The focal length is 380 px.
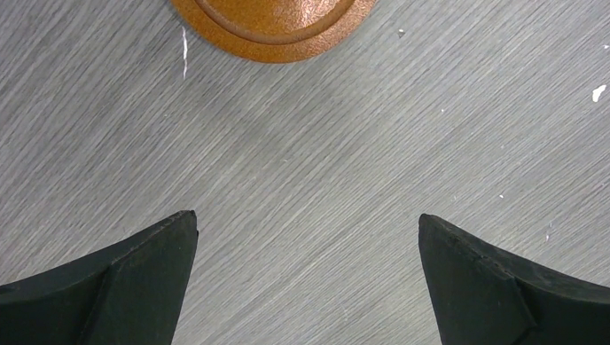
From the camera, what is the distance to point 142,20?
0.19 metres

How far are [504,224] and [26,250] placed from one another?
1.034 ft

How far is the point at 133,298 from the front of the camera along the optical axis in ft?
0.32

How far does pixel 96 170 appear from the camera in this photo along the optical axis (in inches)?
8.76

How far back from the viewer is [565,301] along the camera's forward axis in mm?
62

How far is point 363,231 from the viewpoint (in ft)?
0.84

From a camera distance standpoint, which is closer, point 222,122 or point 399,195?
point 222,122

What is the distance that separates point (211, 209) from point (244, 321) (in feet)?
0.32

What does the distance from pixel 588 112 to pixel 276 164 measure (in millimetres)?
196

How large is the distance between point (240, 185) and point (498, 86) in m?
0.16

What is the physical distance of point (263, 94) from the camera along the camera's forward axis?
212mm

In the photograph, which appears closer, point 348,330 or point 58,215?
point 58,215

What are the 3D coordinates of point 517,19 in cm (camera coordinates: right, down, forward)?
(11.6, -8.3, 20.5)

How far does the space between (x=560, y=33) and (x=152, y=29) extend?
22.0 cm

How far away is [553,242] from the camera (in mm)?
275

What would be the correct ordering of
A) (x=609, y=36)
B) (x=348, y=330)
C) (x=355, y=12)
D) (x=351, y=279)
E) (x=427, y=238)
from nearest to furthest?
(x=427, y=238), (x=355, y=12), (x=609, y=36), (x=351, y=279), (x=348, y=330)

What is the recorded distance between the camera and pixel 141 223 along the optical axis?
240mm

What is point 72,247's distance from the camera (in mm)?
243

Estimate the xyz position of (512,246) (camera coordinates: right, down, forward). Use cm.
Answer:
(15.1, 5.3, 27.3)

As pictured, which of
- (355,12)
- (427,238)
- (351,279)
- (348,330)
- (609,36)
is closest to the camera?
(427,238)

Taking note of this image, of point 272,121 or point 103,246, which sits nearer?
point 272,121

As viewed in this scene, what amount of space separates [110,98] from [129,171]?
0.142 feet

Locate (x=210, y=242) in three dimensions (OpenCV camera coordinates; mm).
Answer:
(-61, 45, 250)
